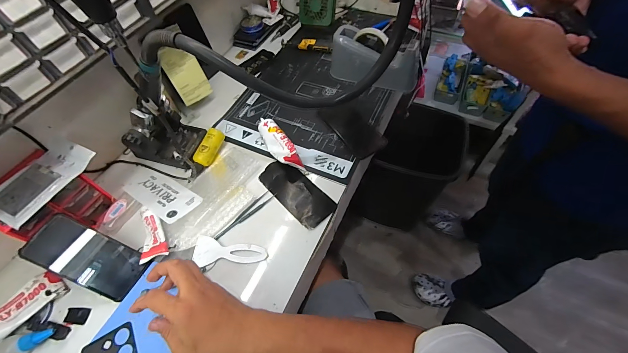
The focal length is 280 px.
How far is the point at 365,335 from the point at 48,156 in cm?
56.5

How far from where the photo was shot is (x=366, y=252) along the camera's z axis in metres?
1.248

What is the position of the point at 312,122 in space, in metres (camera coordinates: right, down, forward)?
(-0.004, -0.120, 0.637)

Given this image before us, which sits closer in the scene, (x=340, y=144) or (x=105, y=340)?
(x=105, y=340)

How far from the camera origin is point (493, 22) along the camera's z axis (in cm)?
30.7

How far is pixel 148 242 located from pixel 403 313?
0.982 m

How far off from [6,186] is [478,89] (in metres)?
1.505

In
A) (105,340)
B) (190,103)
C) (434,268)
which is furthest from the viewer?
(434,268)

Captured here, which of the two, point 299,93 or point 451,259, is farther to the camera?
point 451,259

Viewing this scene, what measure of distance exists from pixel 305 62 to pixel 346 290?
58.4cm

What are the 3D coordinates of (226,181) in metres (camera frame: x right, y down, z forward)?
(-0.169, 0.009, 0.551)

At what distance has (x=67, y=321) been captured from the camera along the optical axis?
17.33 inches

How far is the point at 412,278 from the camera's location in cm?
113.5

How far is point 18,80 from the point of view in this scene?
1.130 ft

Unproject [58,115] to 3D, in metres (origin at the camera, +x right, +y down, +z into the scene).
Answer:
(-0.437, -0.105, 0.485)

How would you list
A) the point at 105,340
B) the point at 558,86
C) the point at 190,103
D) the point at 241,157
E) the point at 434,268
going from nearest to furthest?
the point at 558,86, the point at 105,340, the point at 241,157, the point at 190,103, the point at 434,268

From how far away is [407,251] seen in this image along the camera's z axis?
1225mm

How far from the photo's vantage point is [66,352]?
42.2cm

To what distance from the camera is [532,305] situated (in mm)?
1117

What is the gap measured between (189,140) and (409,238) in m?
1.005

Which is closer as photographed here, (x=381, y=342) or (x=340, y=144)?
(x=381, y=342)

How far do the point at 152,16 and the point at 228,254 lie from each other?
41.2cm

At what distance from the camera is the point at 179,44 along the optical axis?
355mm
